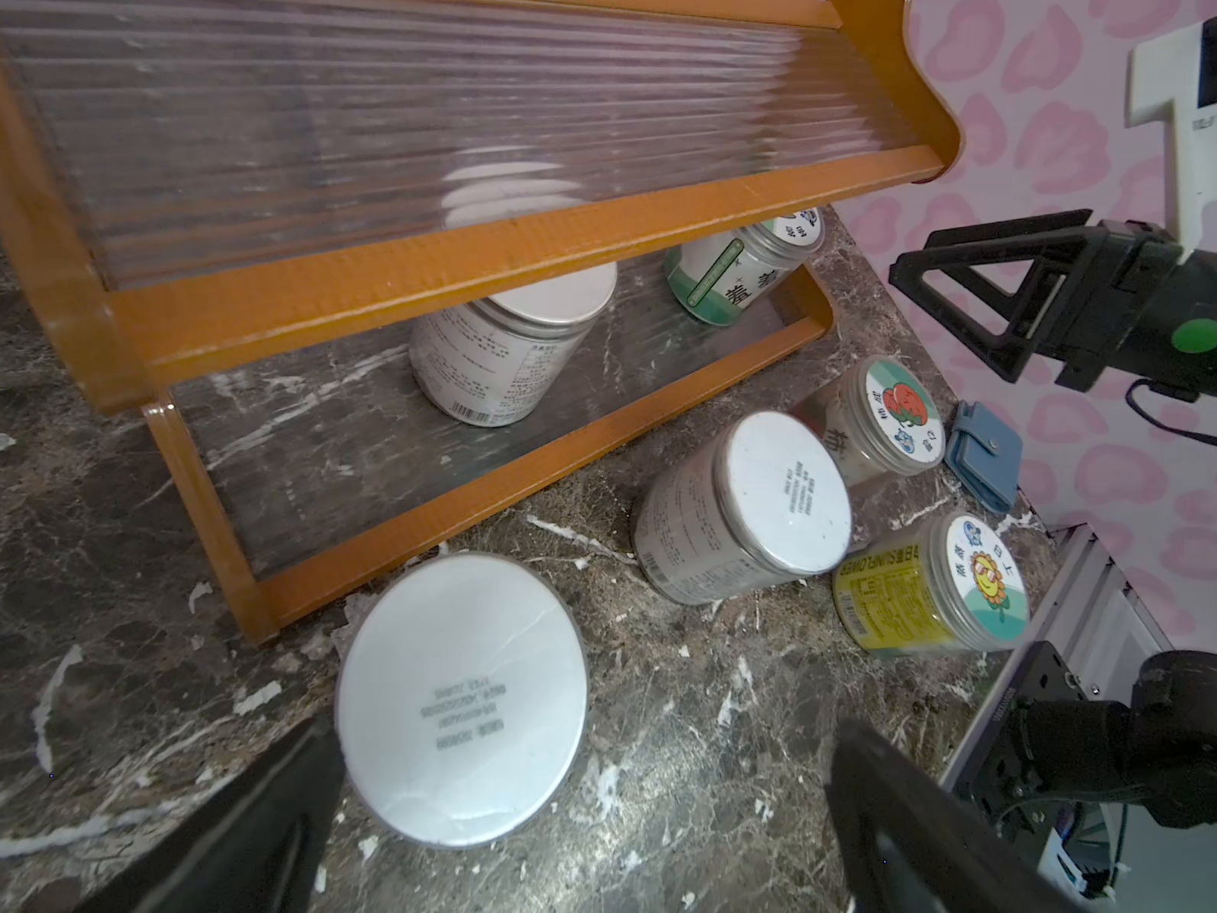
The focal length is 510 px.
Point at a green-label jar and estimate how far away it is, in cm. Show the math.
Pixel: (722, 271)
Opposite edges: (675, 294), (814, 251)
Size in pixels = sqrt((814 - 675)^2 + (294 - 251)^2) = 145 px
Physical size: about 10.3 cm
Depth = focal length * physical size / size in pixels = 510 * 10.3 / 145 = 36.2 cm
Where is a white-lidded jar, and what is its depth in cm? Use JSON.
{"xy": [742, 521], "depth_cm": 24.9}
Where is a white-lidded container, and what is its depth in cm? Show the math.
Pixel: (463, 676)
Opposite edges: (352, 645), (574, 756)
Size in pixels = sqrt((574 - 352)^2 + (756 - 645)^2) = 248 px
Physical size: about 8.2 cm
Depth = focal length * physical size / size in pixels = 510 * 8.2 / 248 = 16.9 cm
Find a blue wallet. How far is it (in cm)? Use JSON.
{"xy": [986, 445], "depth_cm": 52.8}
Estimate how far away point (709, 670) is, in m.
0.322
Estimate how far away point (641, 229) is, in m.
0.196
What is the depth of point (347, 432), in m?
0.281
